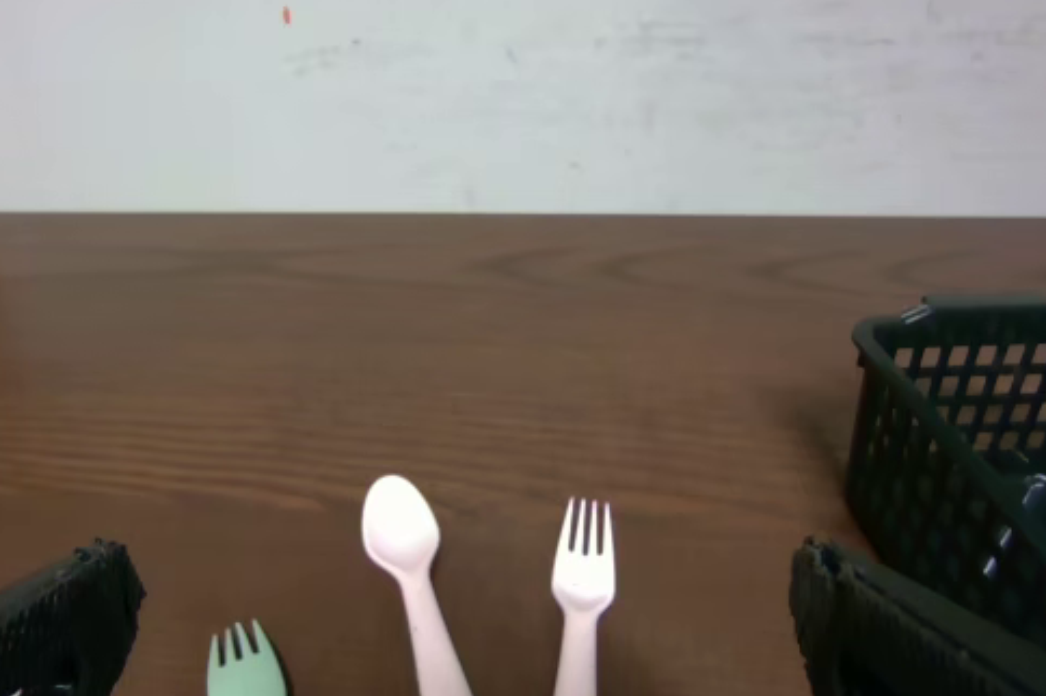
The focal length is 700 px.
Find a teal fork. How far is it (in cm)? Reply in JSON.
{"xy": [243, 668], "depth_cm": 25.2}
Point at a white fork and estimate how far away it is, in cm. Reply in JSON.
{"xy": [584, 567], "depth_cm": 29.3}
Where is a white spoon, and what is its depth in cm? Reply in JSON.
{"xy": [400, 534], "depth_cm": 30.6}
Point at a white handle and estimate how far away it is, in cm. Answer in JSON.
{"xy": [431, 658], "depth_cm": 25.6}
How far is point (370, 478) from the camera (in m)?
0.348
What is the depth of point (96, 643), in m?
0.088
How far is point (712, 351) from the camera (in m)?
0.432
